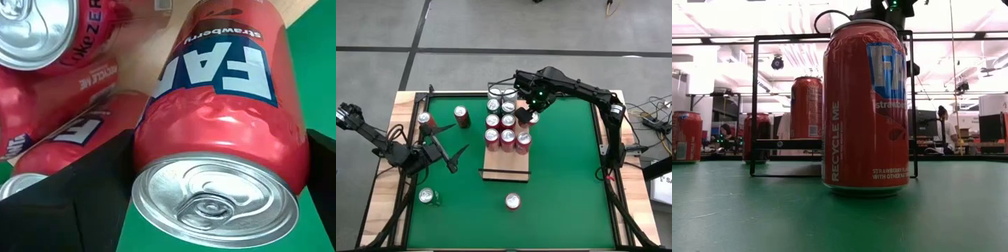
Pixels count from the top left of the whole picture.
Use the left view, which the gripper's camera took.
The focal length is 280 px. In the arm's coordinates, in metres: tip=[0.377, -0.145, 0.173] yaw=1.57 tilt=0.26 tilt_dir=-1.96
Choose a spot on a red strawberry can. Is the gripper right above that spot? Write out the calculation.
Red strawberry can: pixel (220, 116)
Going straight down, the gripper lands at: (224, 143)
Error right in the picture ≈ 0.002 m
Error up in the picture ≈ 0.018 m
Picture right, in the arm's axes = (cos(yaw), sin(yaw)) = (cos(1.57), sin(1.57)) = (0.001, 1.000)
Picture up, in the arm's axes = (-sin(yaw), cos(yaw)) = (-1.000, 0.001)
Move = error right × picture right + error up × picture up = 0.002 × (0.001, 1.000) + 0.018 × (-1.000, 0.001) = (-0.018, 0.002) m
Goal = tip + move = (0.377, -0.145) + (-0.018, 0.002) = (0.359, -0.143) m
Distance to move = √((-0.018)² + 0.002²) = 0.018 m
Lined up (within 0.02 m)? 0.018 < 0.02, so yes
